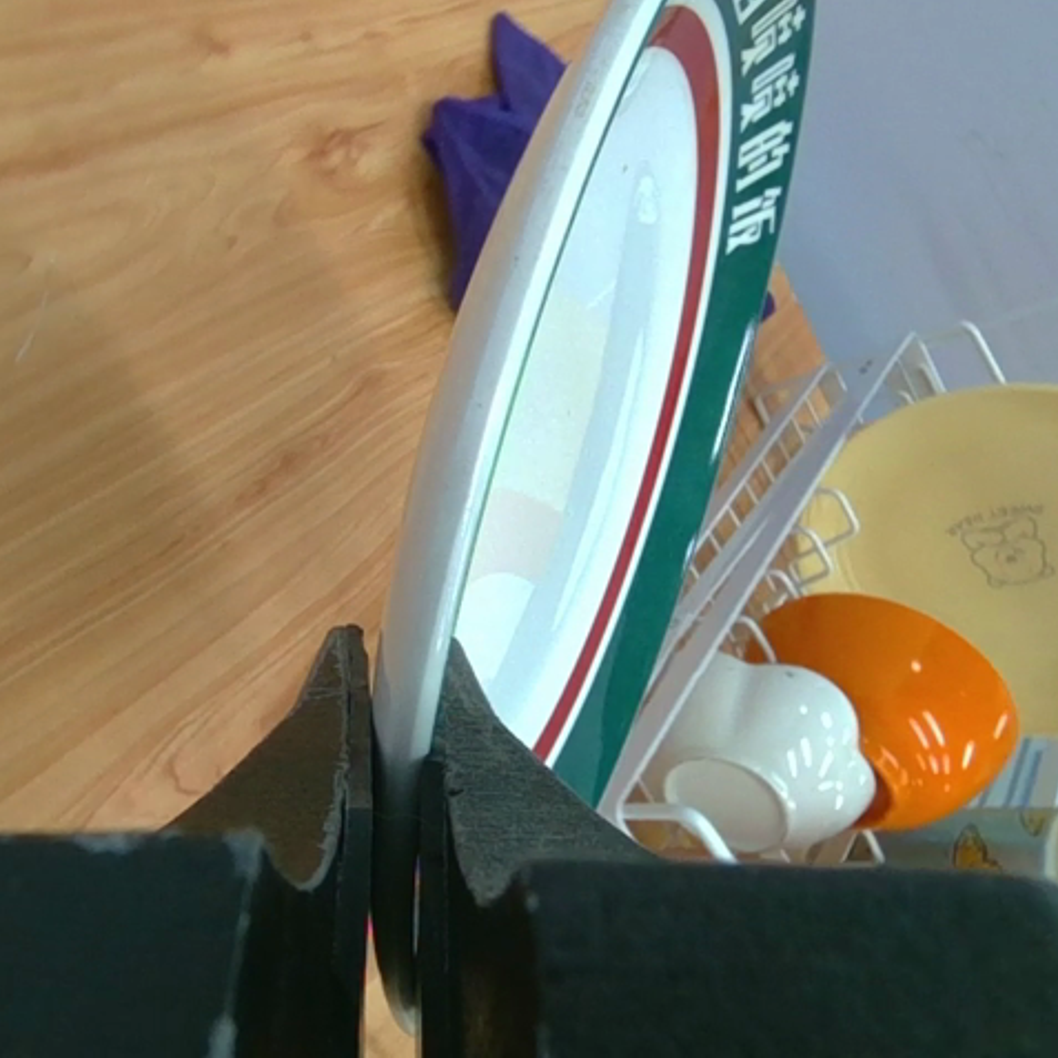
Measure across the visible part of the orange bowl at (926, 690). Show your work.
Real size ≈ 9.9 cm
Edge pixels: (852, 595), (959, 808)
Apparent size = √((959 − 852)² + (808 − 595)²) = 238 px
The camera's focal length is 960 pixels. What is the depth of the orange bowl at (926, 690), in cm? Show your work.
Distance = focal length × real size ÷ apparent size = 960 × 9.9 ÷ 238 = 39.9 cm
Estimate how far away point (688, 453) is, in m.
0.237
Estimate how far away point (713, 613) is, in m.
0.379
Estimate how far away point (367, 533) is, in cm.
41.0
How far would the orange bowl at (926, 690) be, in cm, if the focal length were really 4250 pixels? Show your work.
Distance = focal length × real size ÷ apparent size = 4250 × 9.9 ÷ 238 = 176.8 cm
